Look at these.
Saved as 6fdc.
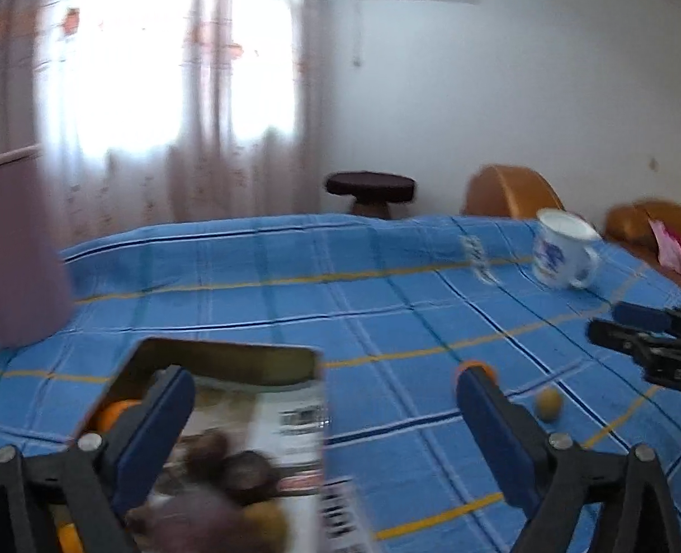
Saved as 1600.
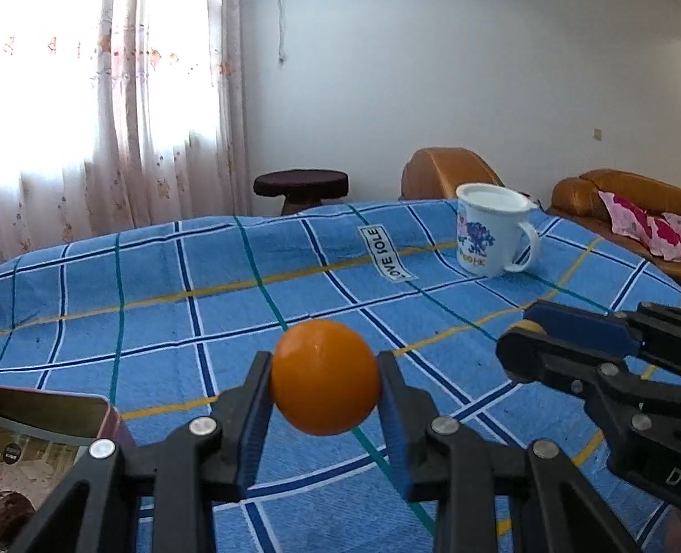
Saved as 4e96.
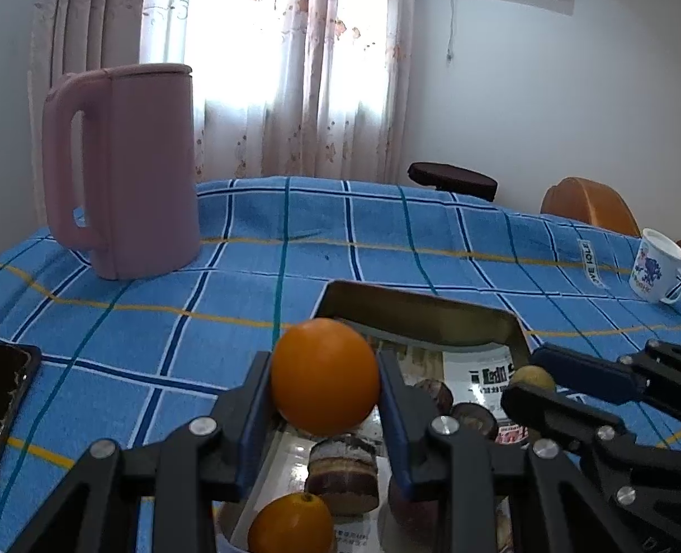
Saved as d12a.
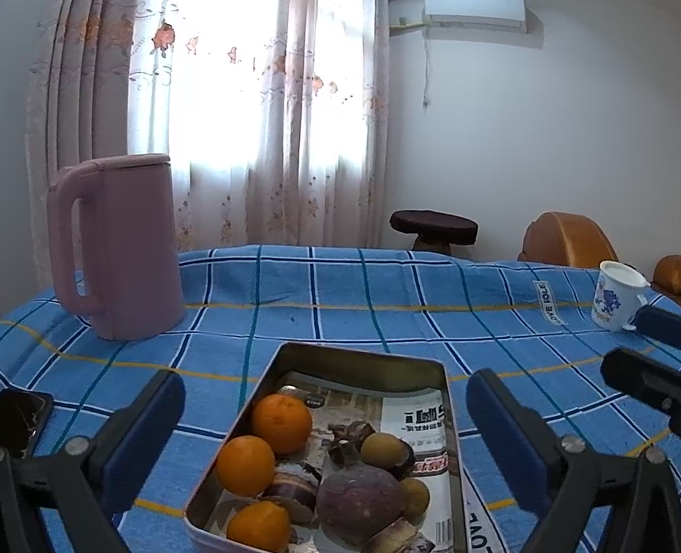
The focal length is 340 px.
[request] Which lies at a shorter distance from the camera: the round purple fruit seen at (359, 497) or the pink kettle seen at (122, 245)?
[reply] the round purple fruit
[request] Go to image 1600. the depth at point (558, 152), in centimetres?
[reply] 217 cm
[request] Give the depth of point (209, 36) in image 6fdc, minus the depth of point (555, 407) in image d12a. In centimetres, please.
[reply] 86 cm
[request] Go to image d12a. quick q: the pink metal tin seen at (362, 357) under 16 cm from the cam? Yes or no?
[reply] no
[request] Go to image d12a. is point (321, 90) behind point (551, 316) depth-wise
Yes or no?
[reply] yes
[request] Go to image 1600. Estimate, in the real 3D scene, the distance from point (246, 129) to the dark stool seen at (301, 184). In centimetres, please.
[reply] 77 cm
